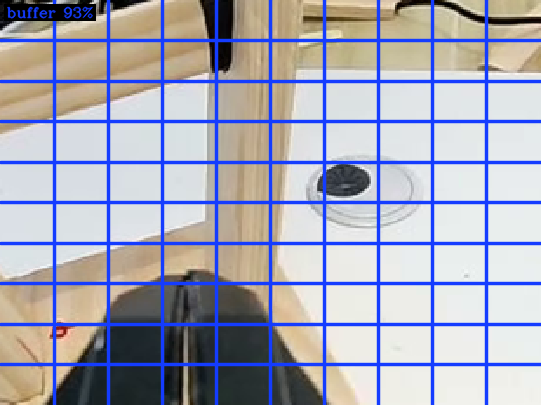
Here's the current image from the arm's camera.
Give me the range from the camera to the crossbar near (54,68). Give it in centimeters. Approximately 15.9 cm
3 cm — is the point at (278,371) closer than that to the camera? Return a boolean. False
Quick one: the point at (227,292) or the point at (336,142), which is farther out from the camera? The point at (336,142)
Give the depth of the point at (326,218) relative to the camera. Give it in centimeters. Approximately 27.3 cm
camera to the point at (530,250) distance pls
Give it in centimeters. Approximately 25.4 cm
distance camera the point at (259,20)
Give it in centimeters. Approximately 15.9 cm
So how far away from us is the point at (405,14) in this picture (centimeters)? Approximately 42.7 cm
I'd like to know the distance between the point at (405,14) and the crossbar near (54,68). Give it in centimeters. Approximately 31.9 cm
